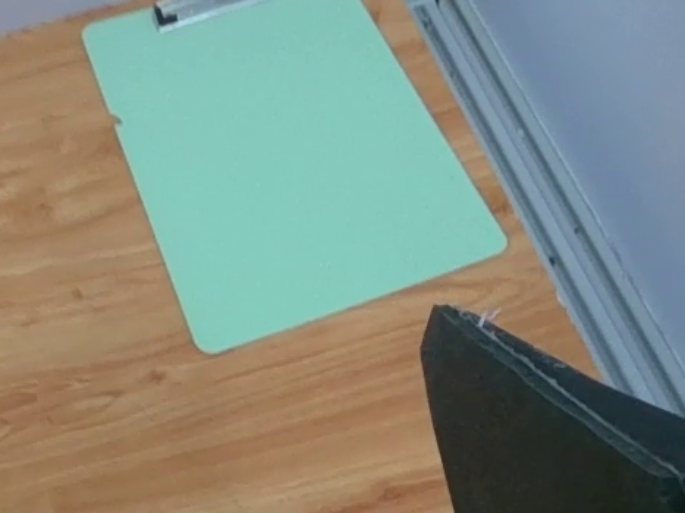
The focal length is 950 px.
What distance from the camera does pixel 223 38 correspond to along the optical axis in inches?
29.25

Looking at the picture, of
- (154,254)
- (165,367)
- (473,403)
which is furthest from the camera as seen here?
(154,254)

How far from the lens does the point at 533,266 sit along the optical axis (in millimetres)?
653

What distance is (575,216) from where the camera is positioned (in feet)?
2.298

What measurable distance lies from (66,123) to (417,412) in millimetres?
334

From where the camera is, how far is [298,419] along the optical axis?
23.37 inches

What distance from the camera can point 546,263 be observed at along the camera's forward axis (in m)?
0.679

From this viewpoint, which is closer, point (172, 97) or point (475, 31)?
point (172, 97)

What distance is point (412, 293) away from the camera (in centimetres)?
64.0

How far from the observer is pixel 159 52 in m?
0.735

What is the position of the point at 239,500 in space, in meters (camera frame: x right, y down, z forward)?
(-0.062, 0.145, 0.567)

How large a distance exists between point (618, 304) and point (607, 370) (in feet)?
0.178

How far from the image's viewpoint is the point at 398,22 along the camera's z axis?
0.756 metres

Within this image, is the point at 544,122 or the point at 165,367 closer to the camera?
the point at 165,367

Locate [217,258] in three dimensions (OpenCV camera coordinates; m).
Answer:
(-0.087, 0.001, 0.646)

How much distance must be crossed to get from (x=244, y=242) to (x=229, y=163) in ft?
0.222

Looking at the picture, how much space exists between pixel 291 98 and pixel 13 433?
0.318 metres

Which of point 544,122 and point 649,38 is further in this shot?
point 544,122

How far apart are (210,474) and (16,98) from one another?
339 millimetres

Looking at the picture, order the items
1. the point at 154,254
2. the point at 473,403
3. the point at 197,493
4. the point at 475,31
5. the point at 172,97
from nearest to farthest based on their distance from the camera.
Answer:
the point at 473,403, the point at 197,493, the point at 154,254, the point at 172,97, the point at 475,31

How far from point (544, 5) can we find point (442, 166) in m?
0.136

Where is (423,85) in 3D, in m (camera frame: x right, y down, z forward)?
(0.056, -0.127, 0.725)

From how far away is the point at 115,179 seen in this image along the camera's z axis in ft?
2.213
